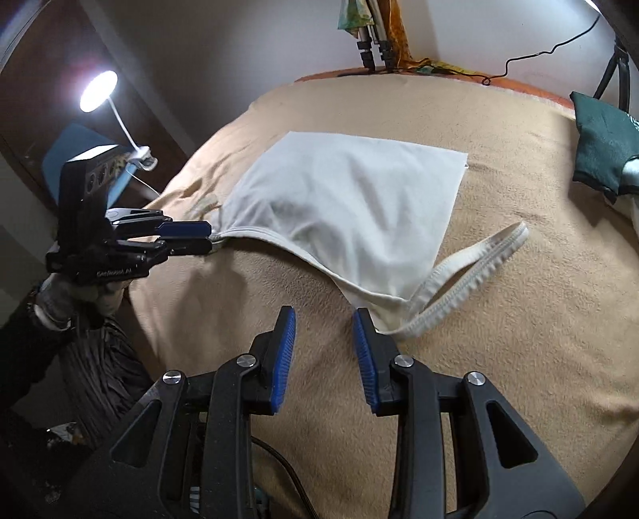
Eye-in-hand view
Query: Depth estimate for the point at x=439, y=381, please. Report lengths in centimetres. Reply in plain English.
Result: In this image, the depth of the point at x=439, y=381 is roughly 6.8 cm.
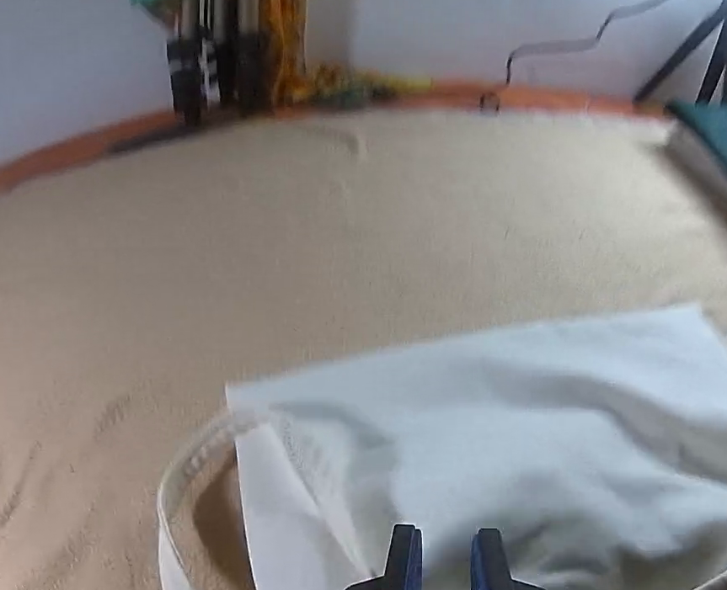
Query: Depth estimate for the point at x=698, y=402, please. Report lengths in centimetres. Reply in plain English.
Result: In this image, the depth of the point at x=698, y=402 is roughly 17.9 cm.
